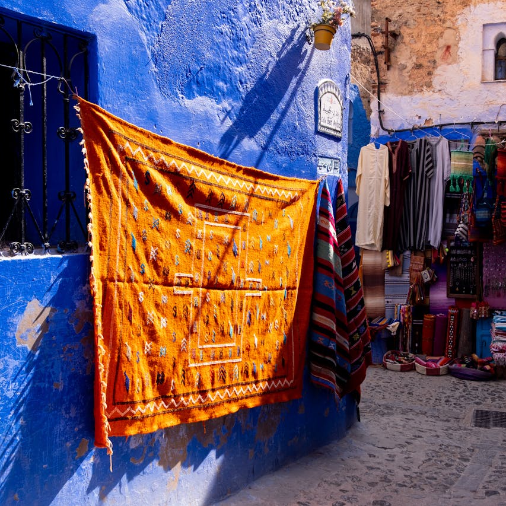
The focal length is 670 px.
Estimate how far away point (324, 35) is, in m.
5.473
